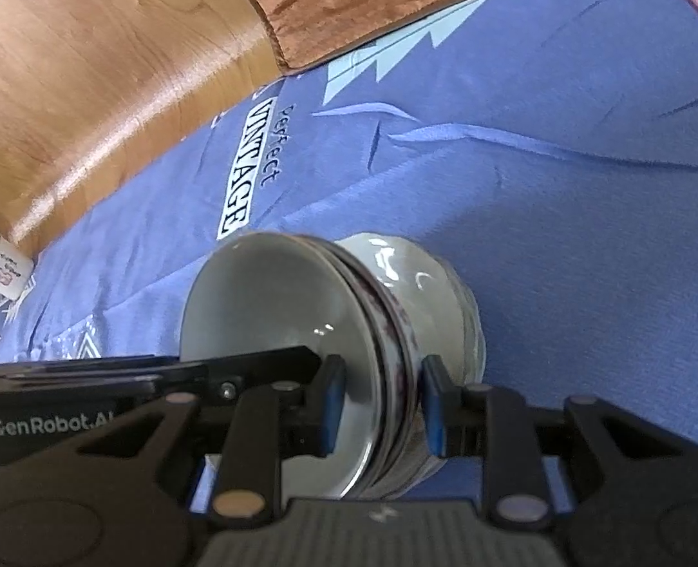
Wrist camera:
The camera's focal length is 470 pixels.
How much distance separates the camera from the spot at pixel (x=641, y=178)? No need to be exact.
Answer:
18 cm
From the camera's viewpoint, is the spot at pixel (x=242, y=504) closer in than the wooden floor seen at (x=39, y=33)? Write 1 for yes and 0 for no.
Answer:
1
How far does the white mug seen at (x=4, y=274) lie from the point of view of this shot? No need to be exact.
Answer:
67 cm
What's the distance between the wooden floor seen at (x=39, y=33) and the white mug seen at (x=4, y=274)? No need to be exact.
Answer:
42 cm
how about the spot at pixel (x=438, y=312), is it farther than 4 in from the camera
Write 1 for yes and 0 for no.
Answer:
1
